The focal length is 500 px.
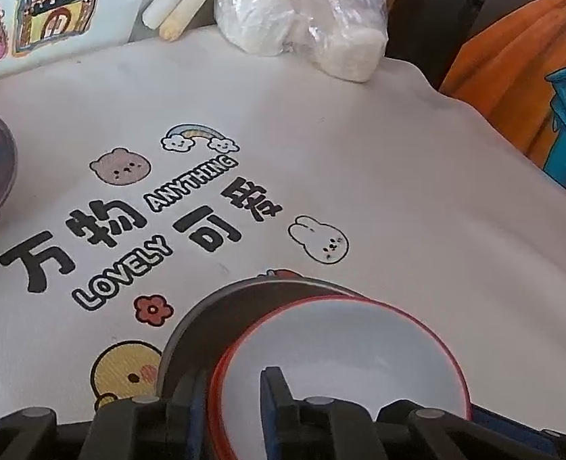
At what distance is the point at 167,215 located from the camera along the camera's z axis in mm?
294

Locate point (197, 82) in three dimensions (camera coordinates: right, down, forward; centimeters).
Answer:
(-7.4, -13.2, 43.4)

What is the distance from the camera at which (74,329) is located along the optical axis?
0.702 feet

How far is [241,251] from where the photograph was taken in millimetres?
294

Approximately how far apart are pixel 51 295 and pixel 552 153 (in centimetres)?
91.2

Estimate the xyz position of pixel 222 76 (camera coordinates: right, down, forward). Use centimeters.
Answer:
(-5.5, -14.5, 46.0)

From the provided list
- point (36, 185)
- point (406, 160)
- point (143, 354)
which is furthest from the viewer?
point (406, 160)

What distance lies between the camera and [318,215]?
349mm

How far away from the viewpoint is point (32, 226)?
9.77 inches

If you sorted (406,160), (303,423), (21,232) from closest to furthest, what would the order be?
(303,423) → (21,232) → (406,160)

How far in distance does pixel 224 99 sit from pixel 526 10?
649 mm

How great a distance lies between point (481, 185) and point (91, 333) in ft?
1.35

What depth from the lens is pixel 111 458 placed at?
7.2 cm

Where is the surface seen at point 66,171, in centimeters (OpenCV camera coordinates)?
(-13.2, -3.7, 28.9)

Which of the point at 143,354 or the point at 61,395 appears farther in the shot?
the point at 143,354

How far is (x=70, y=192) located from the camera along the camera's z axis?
278 millimetres

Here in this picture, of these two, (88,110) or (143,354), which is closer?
(143,354)

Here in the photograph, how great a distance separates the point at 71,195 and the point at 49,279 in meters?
0.07

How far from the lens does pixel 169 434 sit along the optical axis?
9.4 cm

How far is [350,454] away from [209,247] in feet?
0.71

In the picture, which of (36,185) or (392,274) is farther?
(392,274)

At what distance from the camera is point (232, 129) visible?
1.295 feet

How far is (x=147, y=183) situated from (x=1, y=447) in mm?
246
